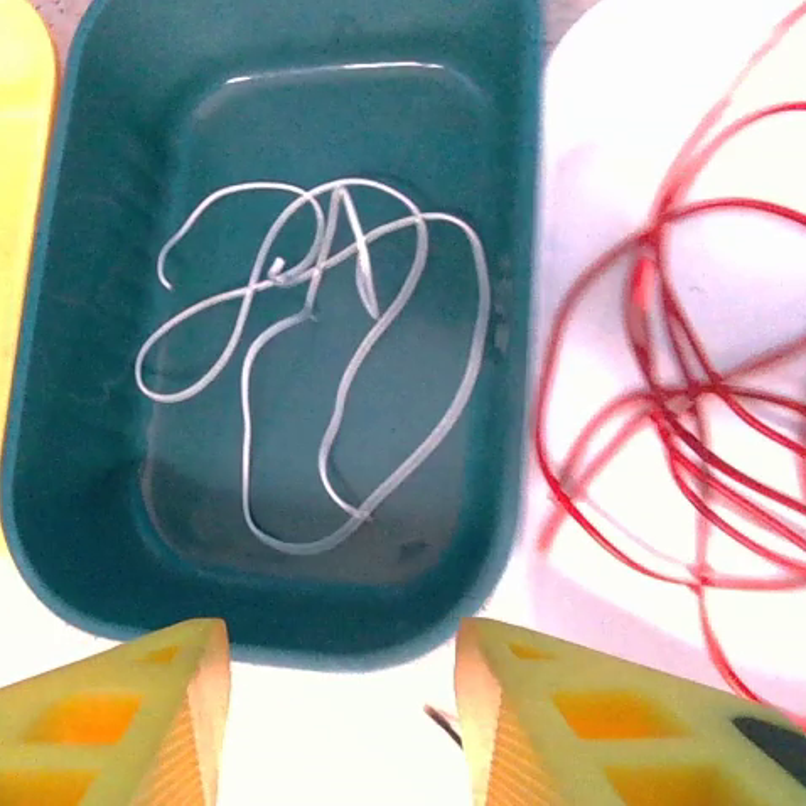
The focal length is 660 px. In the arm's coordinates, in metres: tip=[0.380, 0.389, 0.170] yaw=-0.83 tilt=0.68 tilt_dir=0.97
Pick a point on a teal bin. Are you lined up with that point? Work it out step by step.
Teal bin: pixel (61, 486)
Where the gripper would land if lowered straight down: (416, 588)
Gap right in the image ~ -0.120 m
Gap up in the image ~ 0.035 m
Image right, in the arm's axes = (cos(yaw), sin(yaw)) = (cos(-0.83), sin(-0.83)) = (0.675, -0.738)
Image up, in the arm's axes = (-sin(yaw), cos(yaw)) = (0.738, 0.675)
Move = gap right * image right + gap up * image up = -0.120 * (0.675, -0.738) + 0.035 * (0.738, 0.675) = (-0.055, 0.112) m
New position = tip + move = (0.380, 0.389) + (-0.055, 0.112) = (0.325, 0.501) m
Distance to move = sqrt((-0.055)**2 + 0.112**2) = 0.125 m
Lined up (within 0.02 m)? 0.125 >= 0.02, so no
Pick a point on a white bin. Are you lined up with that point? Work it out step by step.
White bin: pixel (634, 98)
Where the gripper would land if lowered straight down: (416, 588)
Gap right in the image ~ 0.084 m
Gap up in the image ~ 0.169 m
Image right, in the arm's axes = (cos(yaw), sin(yaw)) = (cos(-0.83), sin(-0.83)) = (0.675, -0.738)
Image up, in the arm's axes = (-sin(yaw), cos(yaw)) = (0.738, 0.675)
Move = gap right * image right + gap up * image up = 0.084 * (0.675, -0.738) + 0.169 * (0.738, 0.675) = (0.181, 0.052) m
New position = tip + move = (0.380, 0.389) + (0.181, 0.052) = (0.561, 0.441) m
Distance to move = sqrt(0.181**2 + 0.052**2) = 0.188 m
Lined up (within 0.02 m)? 0.188 >= 0.02, so no
